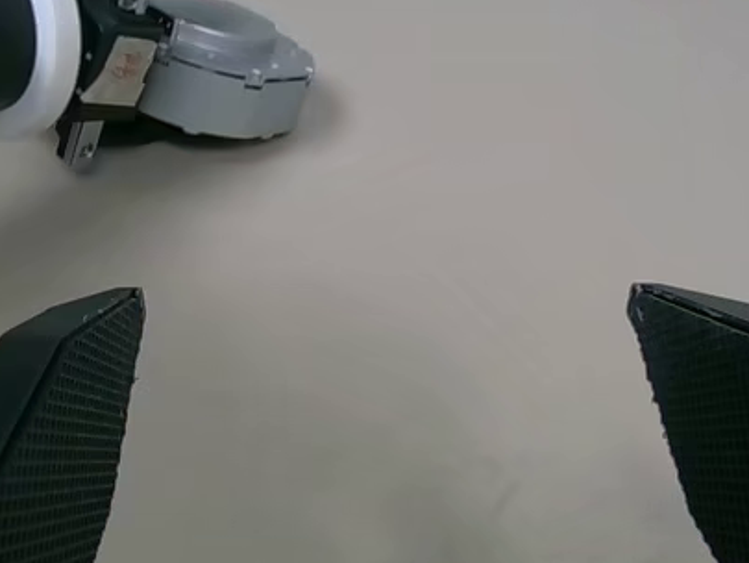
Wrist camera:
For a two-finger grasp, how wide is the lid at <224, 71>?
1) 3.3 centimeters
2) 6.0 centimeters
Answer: 2
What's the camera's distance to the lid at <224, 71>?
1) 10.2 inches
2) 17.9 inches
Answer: 1
